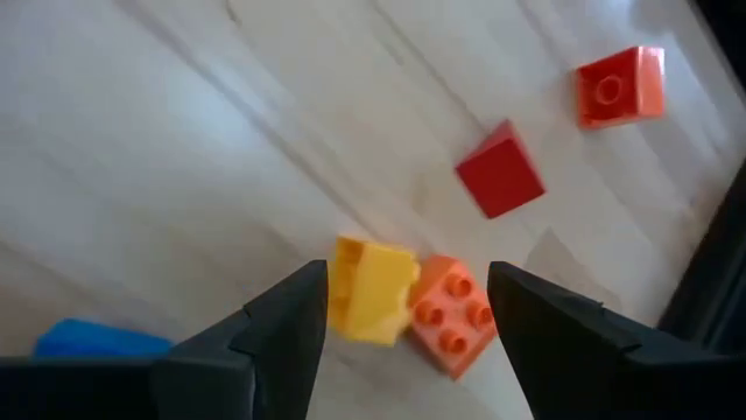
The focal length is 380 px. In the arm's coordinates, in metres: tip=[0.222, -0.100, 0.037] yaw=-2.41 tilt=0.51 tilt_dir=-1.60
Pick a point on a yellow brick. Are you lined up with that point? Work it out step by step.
Yellow brick: at (370, 288)
Where the gripper would land: (395, 269)
Gap right in the picture ≈ -0.008 m
Gap up in the picture ≈ -0.006 m
Picture right, in the arm's axes = (cos(yaw), sin(yaw)) = (cos(-2.41), sin(-2.41)) = (-0.744, -0.668)
Picture up, in the arm's axes = (-sin(yaw), cos(yaw)) = (0.668, -0.744)
Move = gap right · picture right + gap up · picture up = -0.008 · (-0.744, -0.668) + (-0.006) · (0.668, -0.744) = (0.002, 0.010) m
Target = tip + move = (0.222, -0.100) + (0.002, 0.010) = (0.224, -0.090) m
Length of the move = √(0.002² + 0.010²) = 0.010 m
Lined up (within 0.02 m)? 0.010 < 0.02, so yes
